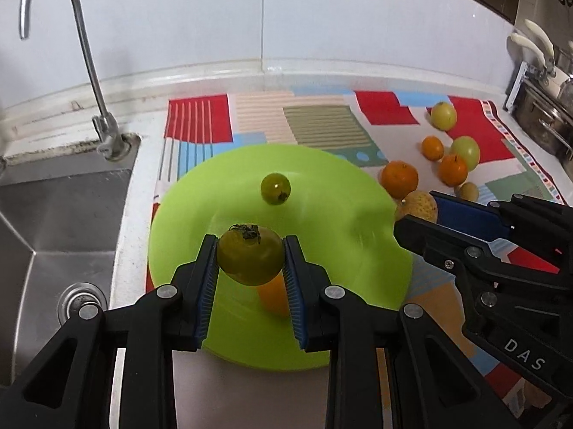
Query: From where this photo was taken, how far away is the yellow-green fruit @ <419, 204> in centimetres?
Result: Depth: 12 centimeters.
Query: Depth reading at the dark green tomato-like fruit @ <249, 251> in centimetres?
Result: Roughly 10 centimeters.
Query: Can you estimate how wide the dark green tomato-like fruit @ <249, 251> actually is in centimetres?
Result: I'd put it at 3 centimeters.
Query: Report the depth value at the lime green plate. (in centimetres)
Result: 23 centimeters or so.
